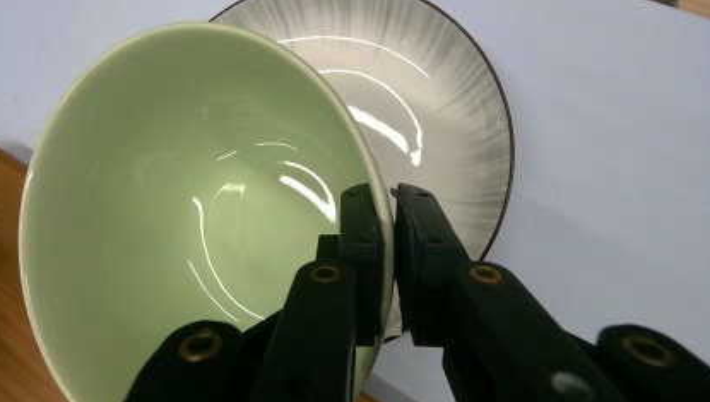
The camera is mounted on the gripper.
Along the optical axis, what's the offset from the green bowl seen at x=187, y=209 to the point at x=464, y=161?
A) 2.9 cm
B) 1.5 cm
A

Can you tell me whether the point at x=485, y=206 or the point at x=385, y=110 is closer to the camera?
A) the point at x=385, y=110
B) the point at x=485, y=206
B

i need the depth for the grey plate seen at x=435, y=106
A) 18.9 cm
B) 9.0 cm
A

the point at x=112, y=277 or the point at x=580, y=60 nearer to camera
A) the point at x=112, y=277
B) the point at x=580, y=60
A

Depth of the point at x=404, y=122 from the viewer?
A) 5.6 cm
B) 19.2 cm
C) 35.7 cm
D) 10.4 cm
B

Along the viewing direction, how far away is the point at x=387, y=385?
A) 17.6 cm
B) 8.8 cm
A

